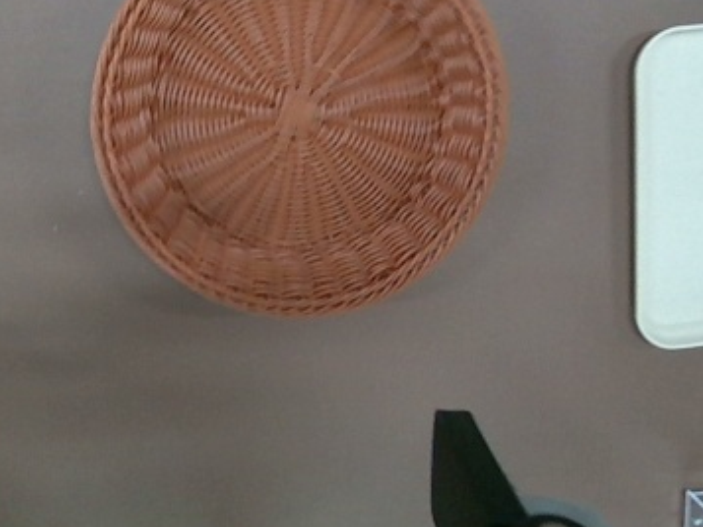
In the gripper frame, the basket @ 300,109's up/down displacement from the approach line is 3.4 centimetres up.
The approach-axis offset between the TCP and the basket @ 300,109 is 42.9 centimetres.
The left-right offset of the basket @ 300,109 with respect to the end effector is 3.7 centimetres to the right.
